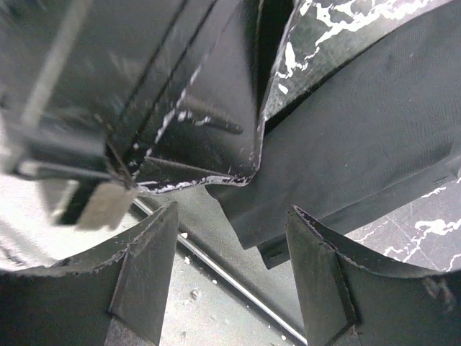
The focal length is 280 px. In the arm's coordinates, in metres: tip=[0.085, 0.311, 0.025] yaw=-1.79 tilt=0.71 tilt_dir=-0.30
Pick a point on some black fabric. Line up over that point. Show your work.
Black fabric: at (370, 142)
Going straight down, the gripper lands at: (228, 204)
Error right in the image: about 0.084 m
Error up in the image: about 0.036 m
Image right, in the arm's axes = (cos(yaw), sin(yaw)) = (cos(-1.79), sin(-1.79)) = (-0.217, -0.976)
Image up, in the arm's axes = (-sin(yaw), cos(yaw)) = (0.976, -0.217)
Move = error right * image right + error up * image up = 0.084 * (-0.217, -0.976) + 0.036 * (0.976, -0.217) = (0.017, -0.090) m
Target = tip + move = (0.085, 0.311) + (0.017, -0.090) = (0.102, 0.221) m
Length of the move = sqrt(0.017^2 + (-0.090)^2) = 0.092 m
Lined up to begin with (within 0.02 m)? 0.092 >= 0.02, so no
